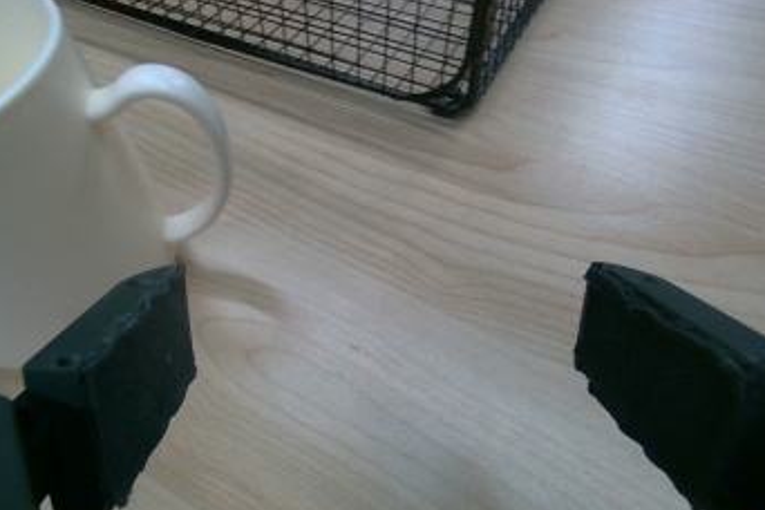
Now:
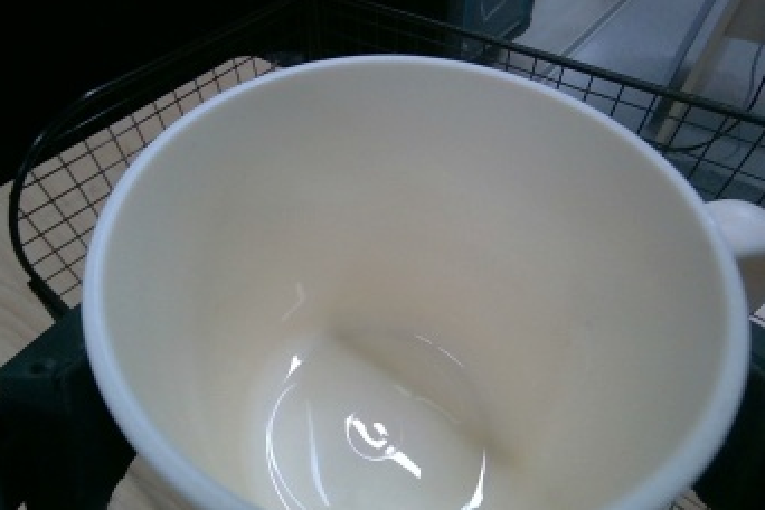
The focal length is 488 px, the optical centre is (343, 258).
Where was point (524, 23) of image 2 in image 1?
out of view
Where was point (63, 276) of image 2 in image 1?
out of view
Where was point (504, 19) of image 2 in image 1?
out of view
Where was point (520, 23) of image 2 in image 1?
out of view
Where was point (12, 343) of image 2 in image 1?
out of view
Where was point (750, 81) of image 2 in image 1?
out of view
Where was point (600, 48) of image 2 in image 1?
out of view
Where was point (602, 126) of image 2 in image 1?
out of view
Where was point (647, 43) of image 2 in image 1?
out of view
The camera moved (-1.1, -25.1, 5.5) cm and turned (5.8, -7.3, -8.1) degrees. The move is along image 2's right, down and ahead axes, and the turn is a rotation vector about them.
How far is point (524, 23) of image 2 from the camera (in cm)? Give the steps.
In image 1: out of view, so can't triangulate
Estimated depth ≈ 172.3 cm
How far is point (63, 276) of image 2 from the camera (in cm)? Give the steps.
In image 1: out of view, so can't triangulate
Estimated depth ≈ 36.2 cm
